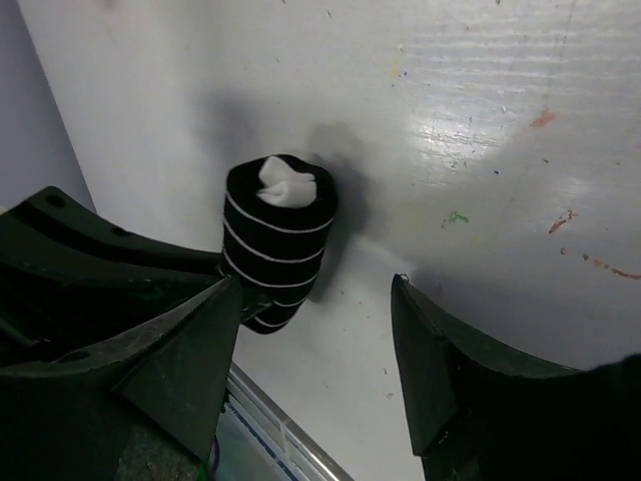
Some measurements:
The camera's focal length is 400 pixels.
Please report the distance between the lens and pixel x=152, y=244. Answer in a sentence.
Pixel x=152, y=244 has a depth from the camera of 19.6 cm.
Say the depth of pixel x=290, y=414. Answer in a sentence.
From the lens, pixel x=290, y=414 is about 30.5 cm away.
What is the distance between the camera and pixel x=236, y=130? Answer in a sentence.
The z-distance from the camera to pixel x=236, y=130 is 20.6 cm.
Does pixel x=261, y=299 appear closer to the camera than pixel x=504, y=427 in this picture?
No.
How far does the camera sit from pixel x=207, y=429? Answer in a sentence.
Pixel x=207, y=429 sits 11.0 cm from the camera.
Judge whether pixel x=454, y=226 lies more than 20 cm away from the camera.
No.
